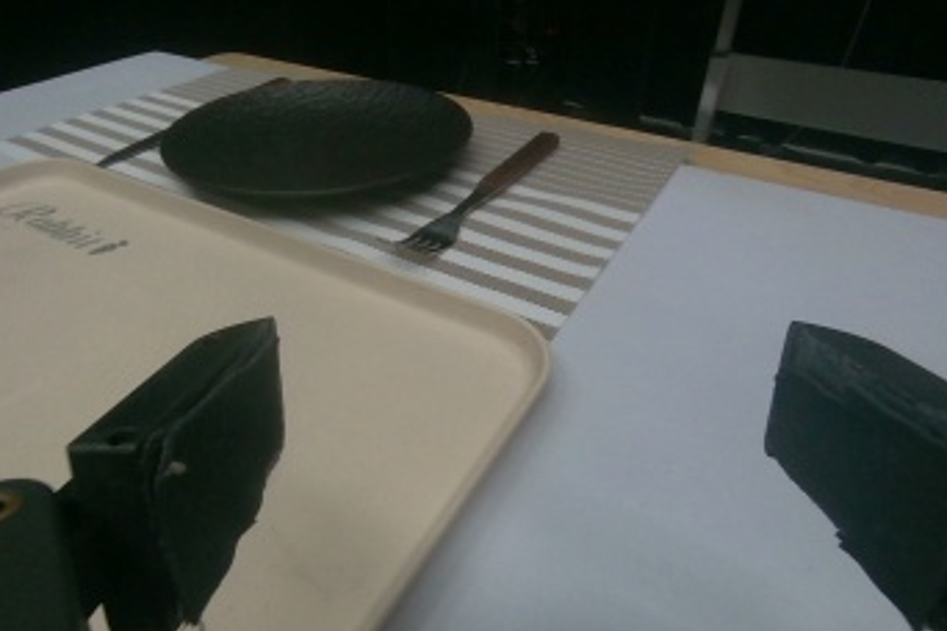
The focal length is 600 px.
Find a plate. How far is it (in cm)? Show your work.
Pixel: (333, 134)
Edges: (164, 138), (466, 138)
Apparent span = 466 - 164 = 302 px
Physical span ~ 20.1 cm
Depth = focal length * physical span / apparent span = 600 * 20.1 / 302 = 39.9 cm
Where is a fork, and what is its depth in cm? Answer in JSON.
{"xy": [433, 236], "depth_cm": 33.9}
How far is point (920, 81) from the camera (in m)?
1.373
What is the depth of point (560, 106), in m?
2.128
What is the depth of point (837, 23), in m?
1.556
